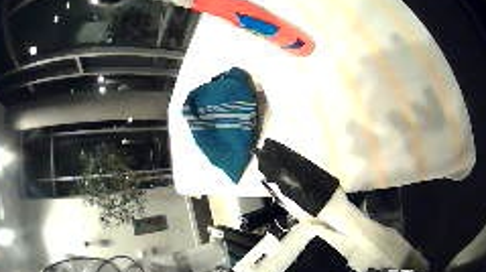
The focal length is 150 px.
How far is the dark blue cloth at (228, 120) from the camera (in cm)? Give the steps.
Actual span ≈ 23.2 cm
Opposite edges: (209, 82), (248, 160)
Span in pixels = √((248 - 209)² + (160 - 82)²) = 87 px
Distance = focal length × actual span / span in pixels = 150 × 23.2 / 87 = 40.0 cm
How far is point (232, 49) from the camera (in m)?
0.462
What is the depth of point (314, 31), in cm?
22.0
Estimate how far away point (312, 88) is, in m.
0.247
